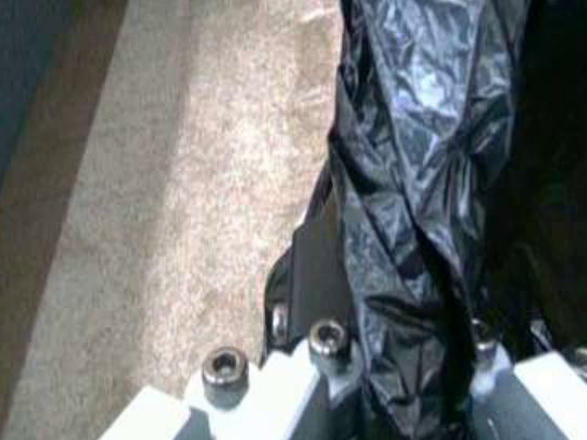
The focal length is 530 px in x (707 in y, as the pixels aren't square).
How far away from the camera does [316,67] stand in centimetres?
68.5

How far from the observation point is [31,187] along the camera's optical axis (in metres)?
0.727

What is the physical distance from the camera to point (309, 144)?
0.622 metres

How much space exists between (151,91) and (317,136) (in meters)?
0.273

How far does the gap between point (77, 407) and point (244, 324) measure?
0.178 m

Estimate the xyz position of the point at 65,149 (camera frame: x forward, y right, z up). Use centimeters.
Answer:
(74.6, -31.8, 7.4)

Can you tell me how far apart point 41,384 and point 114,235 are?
147mm

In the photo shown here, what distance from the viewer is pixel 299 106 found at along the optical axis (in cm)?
65.7

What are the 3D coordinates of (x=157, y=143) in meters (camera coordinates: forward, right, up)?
(0.699, -0.179, 0.077)

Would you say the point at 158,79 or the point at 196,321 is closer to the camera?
the point at 196,321

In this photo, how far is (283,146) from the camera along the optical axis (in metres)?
0.632

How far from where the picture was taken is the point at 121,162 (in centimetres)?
70.1

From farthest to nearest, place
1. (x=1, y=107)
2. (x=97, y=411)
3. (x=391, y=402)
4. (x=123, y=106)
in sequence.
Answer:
1. (x=123, y=106)
2. (x=97, y=411)
3. (x=1, y=107)
4. (x=391, y=402)

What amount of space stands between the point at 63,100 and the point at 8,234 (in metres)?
0.190

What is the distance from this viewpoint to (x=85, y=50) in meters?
0.858

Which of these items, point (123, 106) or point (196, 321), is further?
point (123, 106)

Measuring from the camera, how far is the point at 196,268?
57.9 centimetres

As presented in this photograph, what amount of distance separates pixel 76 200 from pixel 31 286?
0.099 m

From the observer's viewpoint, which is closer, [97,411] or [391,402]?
[391,402]

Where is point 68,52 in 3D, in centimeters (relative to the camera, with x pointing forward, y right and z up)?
(86.8, -36.8, 20.6)

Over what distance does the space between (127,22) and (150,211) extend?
1.110 ft

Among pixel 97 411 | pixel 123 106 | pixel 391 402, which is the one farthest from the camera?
pixel 123 106

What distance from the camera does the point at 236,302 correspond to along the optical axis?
542 millimetres
